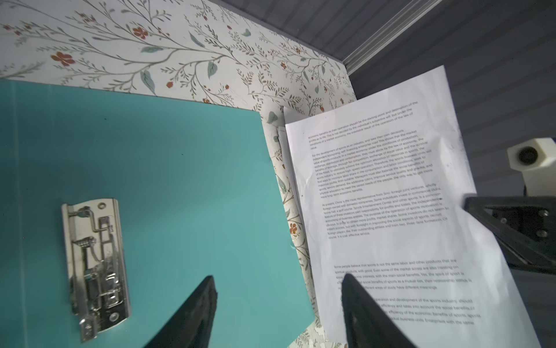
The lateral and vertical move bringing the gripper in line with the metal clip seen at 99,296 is 0.143 m to the left and 0.065 m down.
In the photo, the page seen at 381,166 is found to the right of the gripper.
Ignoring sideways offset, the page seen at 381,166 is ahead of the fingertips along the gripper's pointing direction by 0.176 m.
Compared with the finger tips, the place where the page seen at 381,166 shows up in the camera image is higher.
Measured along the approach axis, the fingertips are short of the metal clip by 0.040 m.
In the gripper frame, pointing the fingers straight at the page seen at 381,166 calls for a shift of 0.141 m to the right and 0.020 m down.
